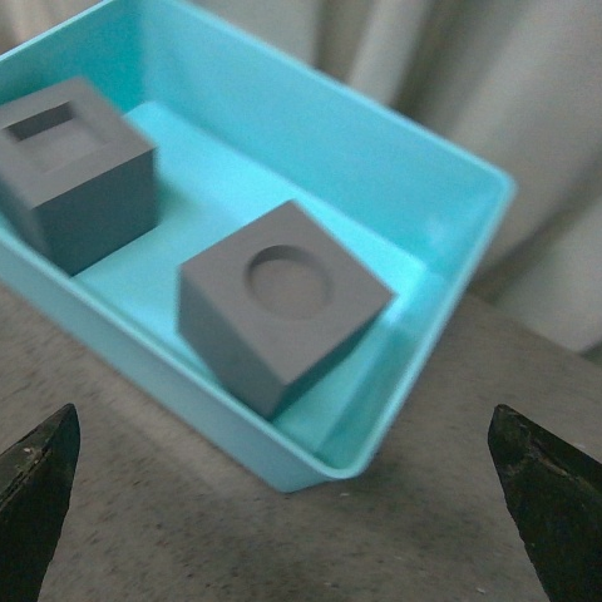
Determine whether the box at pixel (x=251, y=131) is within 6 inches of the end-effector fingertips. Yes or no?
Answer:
No
